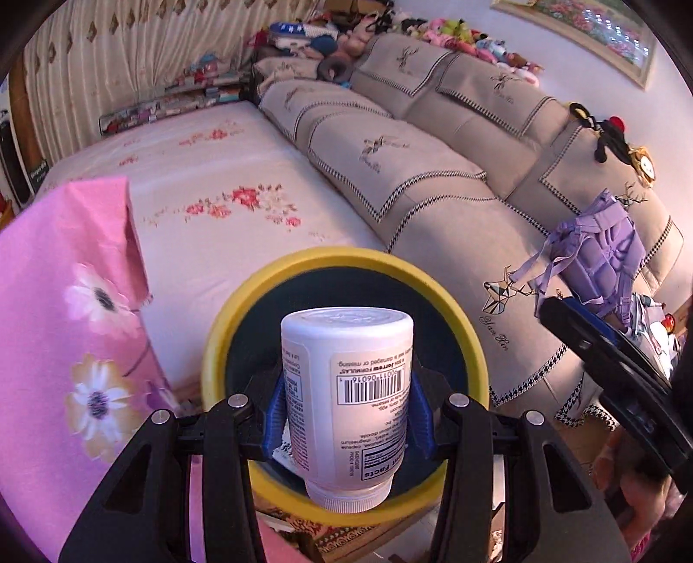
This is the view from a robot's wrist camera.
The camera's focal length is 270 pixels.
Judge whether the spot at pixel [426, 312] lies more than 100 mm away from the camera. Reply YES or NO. YES
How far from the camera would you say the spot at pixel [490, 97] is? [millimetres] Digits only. 887
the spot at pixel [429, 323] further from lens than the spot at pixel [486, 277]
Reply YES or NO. NO
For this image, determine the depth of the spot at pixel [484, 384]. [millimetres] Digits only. 201
